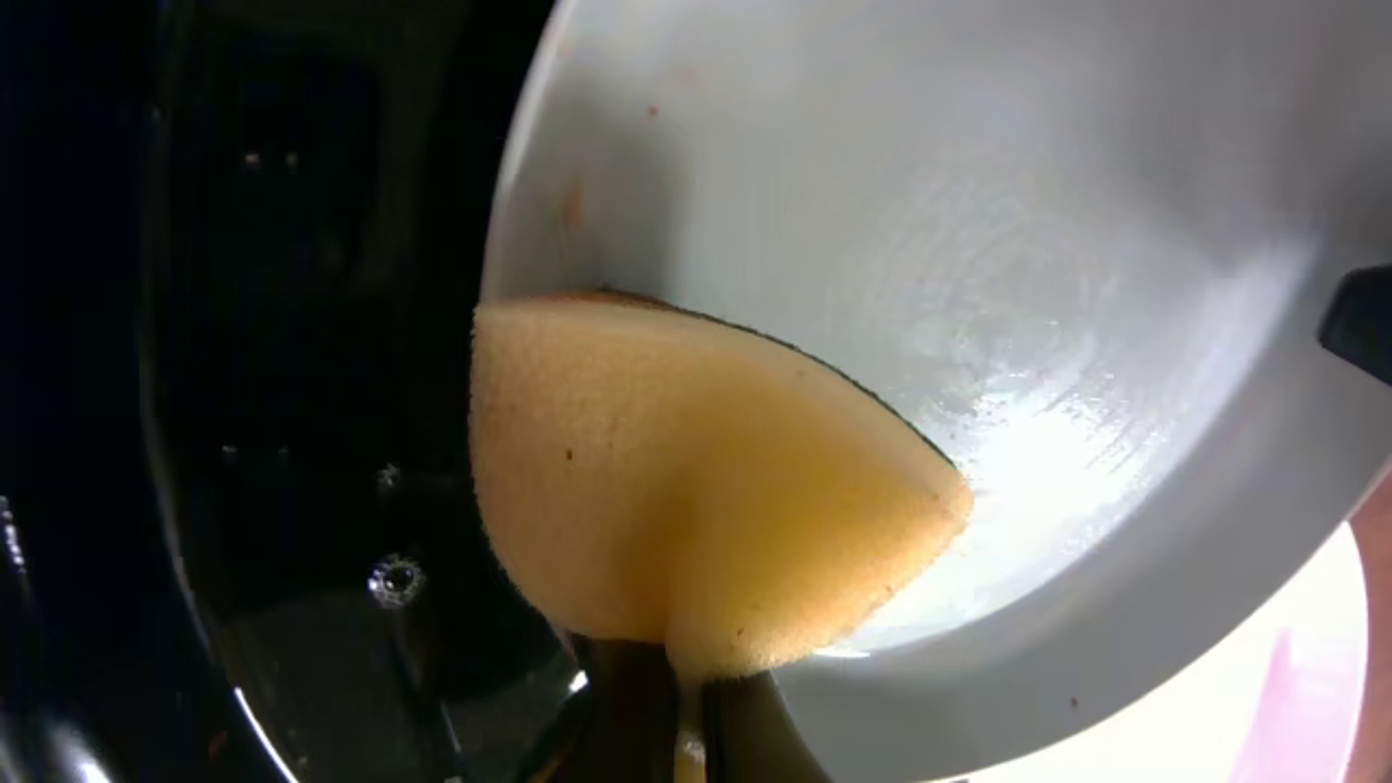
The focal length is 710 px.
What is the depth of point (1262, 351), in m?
0.157
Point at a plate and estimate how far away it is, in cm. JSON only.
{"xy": [1027, 199], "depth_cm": 13.0}
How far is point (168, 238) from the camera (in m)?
0.075
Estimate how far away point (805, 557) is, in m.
0.076
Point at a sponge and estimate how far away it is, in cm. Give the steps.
Location: (718, 501)
Edges: (473, 393), (895, 588)
Size in the image = √((895 - 473)² + (588 - 393)²) = 465 px
Physical size ≈ 5.0 cm
Depth = focal length × physical size / size in the image = 710 × 5.0 / 465 = 7.6 cm
